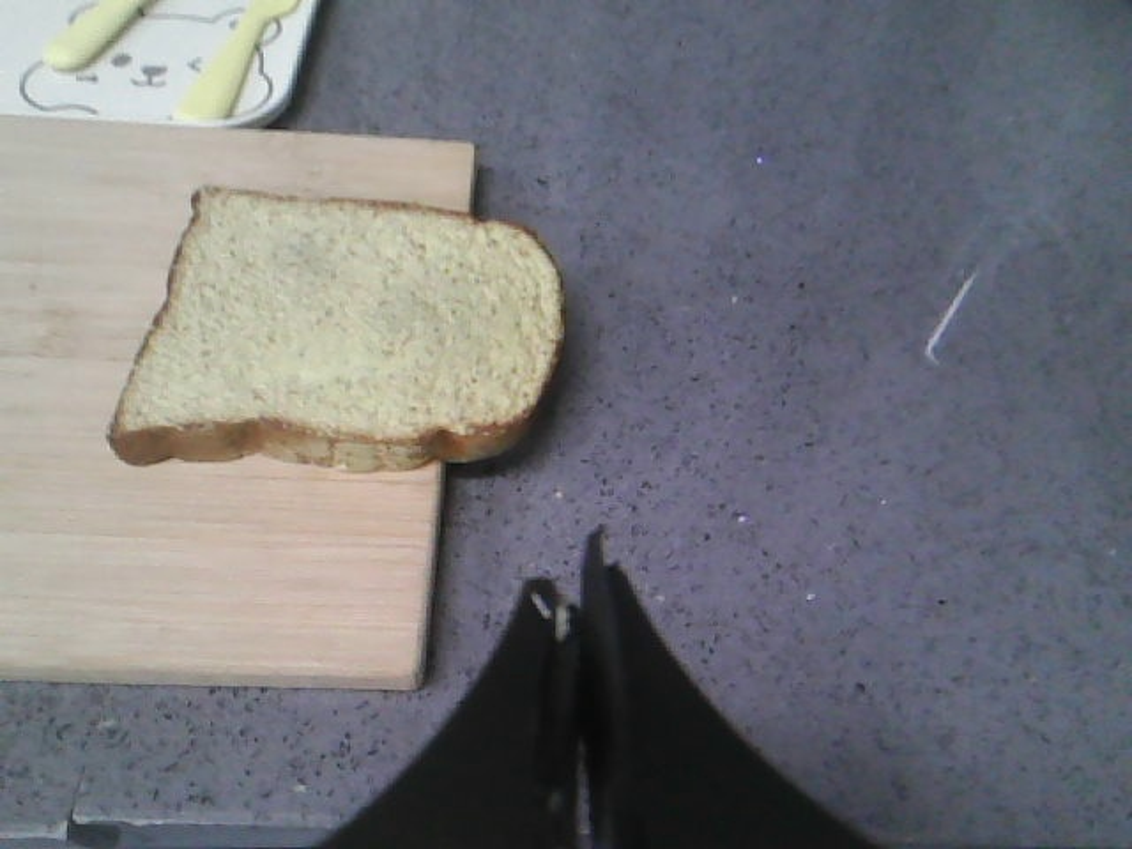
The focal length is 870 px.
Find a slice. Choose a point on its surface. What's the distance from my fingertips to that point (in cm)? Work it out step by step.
Where the fingertips would meet: pixel (582, 642), depth ≈ 11.7 cm
Slice: pixel (351, 335), depth ≈ 30.8 cm
Forward = object depth − fingertip depth = 30.8 − 11.7 = 19.1 cm
Right of the fingertips ≈ -7.7 cm
Down from the fingertips ≈ -5.6 cm
Total distance = √(forward² + right² + down²) = √(19.1² + (-7.7)² + (-5.6)²) = 21.3 cm
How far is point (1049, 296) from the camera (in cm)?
38.7
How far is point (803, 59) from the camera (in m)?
0.477
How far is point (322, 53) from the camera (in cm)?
44.8
